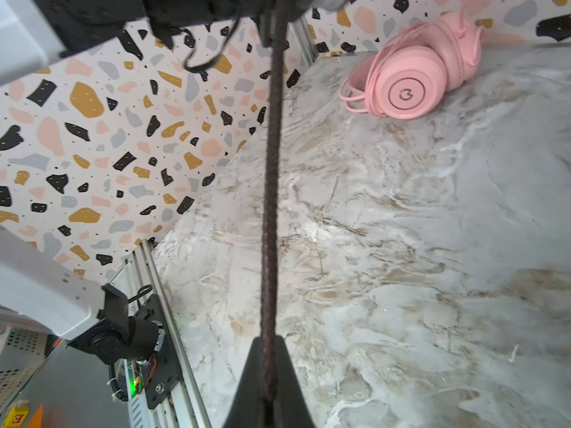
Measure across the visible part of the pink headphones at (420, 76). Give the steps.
Actual size ≈ 12.8 cm
Opposite edges: (392, 38), (439, 101)
Size in the image = √((439 - 392)² + (101 - 38)²) = 79 px
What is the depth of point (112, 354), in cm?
37.2
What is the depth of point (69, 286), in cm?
30.3
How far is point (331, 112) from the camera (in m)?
0.540
